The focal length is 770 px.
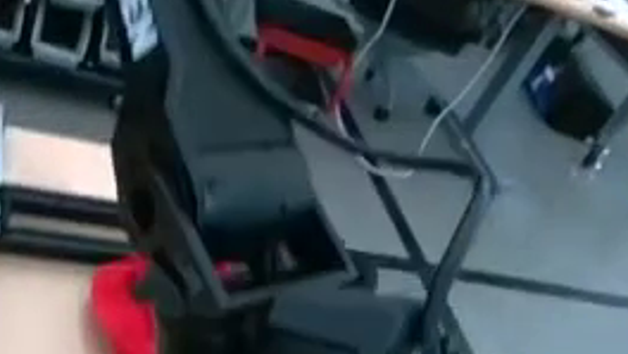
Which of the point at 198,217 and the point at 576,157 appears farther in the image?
the point at 576,157

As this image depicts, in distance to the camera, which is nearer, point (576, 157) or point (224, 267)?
point (224, 267)

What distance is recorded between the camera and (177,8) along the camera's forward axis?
31.5cm

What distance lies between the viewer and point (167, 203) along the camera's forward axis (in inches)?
11.45

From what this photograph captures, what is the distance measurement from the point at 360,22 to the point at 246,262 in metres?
2.940

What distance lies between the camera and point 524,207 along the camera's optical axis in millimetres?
3085

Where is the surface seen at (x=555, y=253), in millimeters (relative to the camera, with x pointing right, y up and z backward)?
(876, -286, -2883)

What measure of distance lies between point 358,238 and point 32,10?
119.7cm

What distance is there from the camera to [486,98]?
3435 millimetres

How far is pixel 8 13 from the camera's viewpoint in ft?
7.236

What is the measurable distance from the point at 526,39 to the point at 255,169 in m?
3.171

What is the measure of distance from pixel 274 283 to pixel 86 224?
1.460ft

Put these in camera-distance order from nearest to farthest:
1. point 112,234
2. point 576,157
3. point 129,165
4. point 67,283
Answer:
point 129,165
point 67,283
point 112,234
point 576,157

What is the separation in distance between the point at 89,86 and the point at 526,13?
180.8cm

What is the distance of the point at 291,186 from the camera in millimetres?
317

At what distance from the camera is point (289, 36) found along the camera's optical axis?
281.0 cm

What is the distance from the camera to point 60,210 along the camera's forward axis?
0.690m

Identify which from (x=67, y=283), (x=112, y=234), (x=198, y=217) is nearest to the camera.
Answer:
(x=198, y=217)

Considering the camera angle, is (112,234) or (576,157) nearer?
(112,234)

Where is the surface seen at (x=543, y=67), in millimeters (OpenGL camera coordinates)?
(1124, 527, -4003)

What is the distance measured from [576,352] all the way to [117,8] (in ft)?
7.786

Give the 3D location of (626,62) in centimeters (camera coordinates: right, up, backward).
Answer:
(142.2, 50.9, -373.1)

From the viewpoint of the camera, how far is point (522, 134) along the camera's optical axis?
12.073 feet
